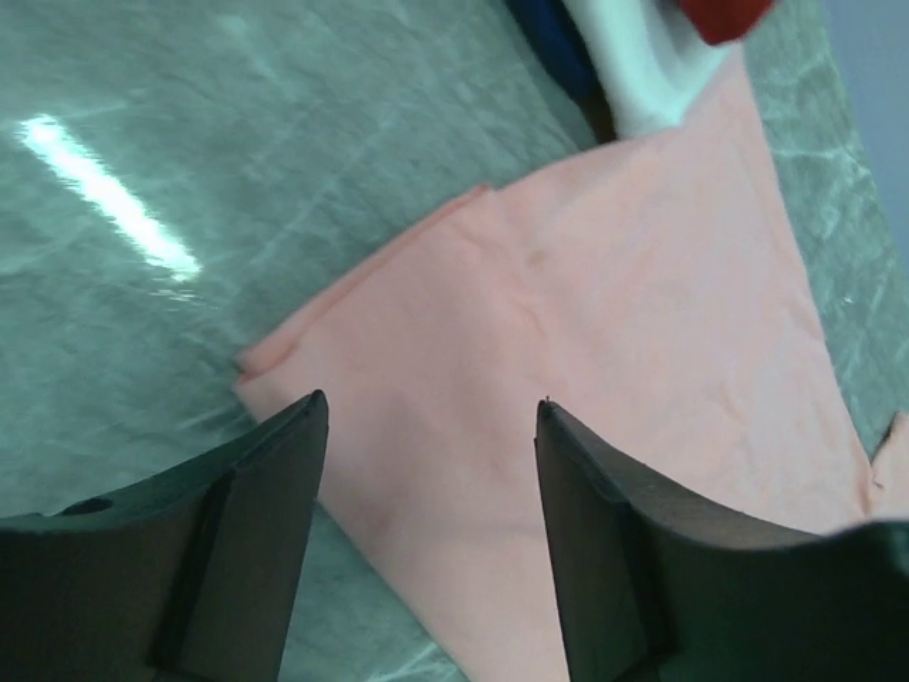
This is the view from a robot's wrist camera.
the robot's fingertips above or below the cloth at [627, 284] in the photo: Below.
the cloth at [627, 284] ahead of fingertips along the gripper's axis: 12.7 cm.
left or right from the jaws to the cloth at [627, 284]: Right.
